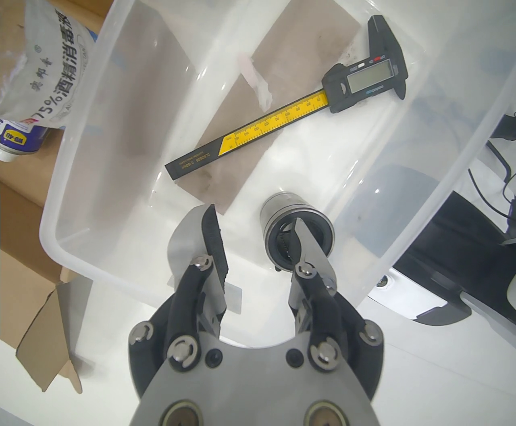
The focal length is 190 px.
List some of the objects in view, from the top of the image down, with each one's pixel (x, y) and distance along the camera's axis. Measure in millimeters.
brown rectangular sheet: [308, 37], 159 mm
digital caliper: [385, 69], 153 mm
clear plastic bin: [158, 72], 120 mm
metal cylinder: [277, 214], 136 mm
black and white device: [328, 374], 55 mm

